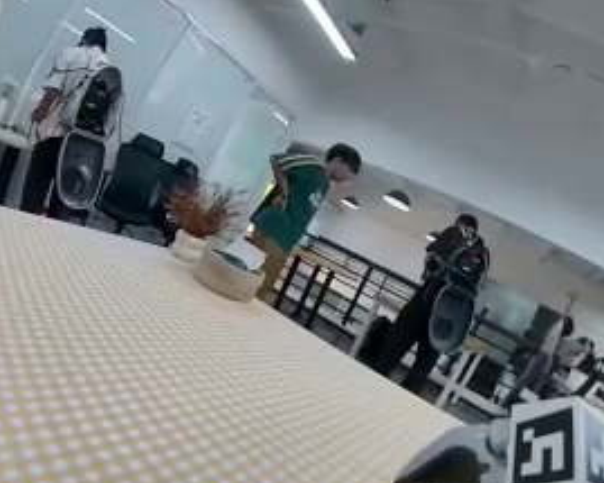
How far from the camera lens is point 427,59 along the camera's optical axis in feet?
13.805

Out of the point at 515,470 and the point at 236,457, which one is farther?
the point at 236,457

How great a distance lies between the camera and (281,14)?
4152 mm

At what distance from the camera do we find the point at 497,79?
361.5 centimetres

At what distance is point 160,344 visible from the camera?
0.537 m

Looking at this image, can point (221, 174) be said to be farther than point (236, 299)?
Yes

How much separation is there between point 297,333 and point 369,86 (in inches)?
187.97

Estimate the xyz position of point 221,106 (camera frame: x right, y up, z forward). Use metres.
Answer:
(-1.004, 1.596, 4.258)

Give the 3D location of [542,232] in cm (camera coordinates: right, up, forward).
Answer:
(263.1, 21.2, 318.4)

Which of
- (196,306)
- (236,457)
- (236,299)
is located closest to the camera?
(236,457)

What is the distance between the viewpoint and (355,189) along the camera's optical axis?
6.381 m

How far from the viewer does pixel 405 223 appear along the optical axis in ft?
18.782

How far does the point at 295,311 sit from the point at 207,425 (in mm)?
3658

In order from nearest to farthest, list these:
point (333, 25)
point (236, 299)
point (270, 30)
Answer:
point (236, 299), point (333, 25), point (270, 30)

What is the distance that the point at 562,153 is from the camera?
3215 millimetres

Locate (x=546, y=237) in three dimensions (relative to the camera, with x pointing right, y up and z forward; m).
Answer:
(2.671, 0.163, 3.145)

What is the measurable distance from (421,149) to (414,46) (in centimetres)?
139.6

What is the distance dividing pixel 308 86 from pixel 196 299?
4.879 m

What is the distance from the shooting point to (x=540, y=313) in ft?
13.210

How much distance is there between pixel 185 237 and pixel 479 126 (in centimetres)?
395.7

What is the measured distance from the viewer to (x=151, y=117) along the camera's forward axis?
3709 mm

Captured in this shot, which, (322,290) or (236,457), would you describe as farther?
(322,290)

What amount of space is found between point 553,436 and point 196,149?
4.518 m
